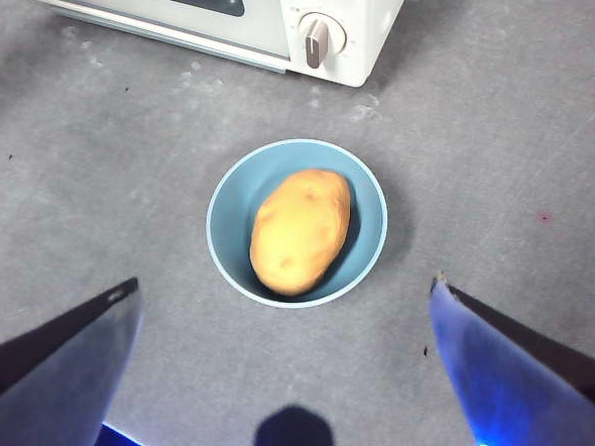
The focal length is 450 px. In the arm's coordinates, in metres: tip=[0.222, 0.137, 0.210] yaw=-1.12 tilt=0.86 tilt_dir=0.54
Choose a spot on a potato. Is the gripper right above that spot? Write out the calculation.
Potato: at (300, 230)
Spot straight below the gripper: (312, 378)
Gap right in the image ≈ -0.004 m
Gap up in the image ≈ 0.083 m
Image right, in the arm's axes = (cos(yaw), sin(yaw)) = (cos(-1.12), sin(-1.12)) = (0.436, -0.900)
Image up, in the arm's axes = (-sin(yaw), cos(yaw)) = (0.900, 0.436)
Move = gap right × image right + gap up × image up = -0.004 × (0.436, -0.900) + 0.083 × (0.900, 0.436) = (0.073, 0.040) m
Target = tip + move = (0.222, 0.137) + (0.073, 0.040) = (0.295, 0.177) m
Distance to move = √(0.073² + 0.040²) = 0.083 m
Lined up (within 0.02 m)? 0.083 ≥ 0.02, so no
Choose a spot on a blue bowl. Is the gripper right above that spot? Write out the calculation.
Blue bowl: at (226, 226)
Spot straight below the gripper: (312, 378)
Gap right in the image ≈ -0.058 m
Gap up in the image ≈ 0.098 m
Image right, in the arm's axes = (cos(yaw), sin(yaw)) = (cos(-1.12), sin(-1.12)) = (0.436, -0.900)
Image up, in the arm's axes = (-sin(yaw), cos(yaw)) = (0.900, 0.436)
Move = gap right × image right + gap up × image up = -0.058 × (0.436, -0.900) + 0.098 × (0.900, 0.436) = (0.063, 0.095) m
Target = tip + move = (0.222, 0.137) + (0.063, 0.095) = (0.285, 0.232) m
Distance to move = √(0.063² + 0.095²) = 0.114 m
Lined up (within 0.02 m)? 0.114 ≥ 0.02, so no
